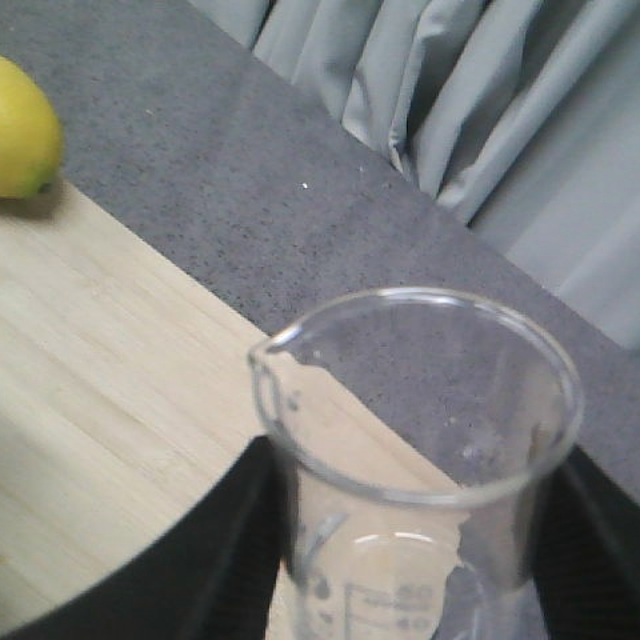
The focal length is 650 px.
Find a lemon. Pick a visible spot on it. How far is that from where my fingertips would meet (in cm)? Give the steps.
Where the fingertips would meet: pixel (418, 482), depth ≈ 11.7 cm
Lemon: pixel (24, 140), depth ≈ 32.4 cm
Forward = object depth − fingertip depth = 32.4 − 11.7 = 20.7 cm
Right of the fingertips ≈ -19.2 cm
Down from the fingertips ≈ -11.3 cm
Straight-line distance = √(forward² + right² + down²) = √(20.7² + (-19.2)² + (-11.3)²) = 30.4 cm
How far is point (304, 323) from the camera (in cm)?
12.2
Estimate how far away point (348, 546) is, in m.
0.105
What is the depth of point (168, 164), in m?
0.480
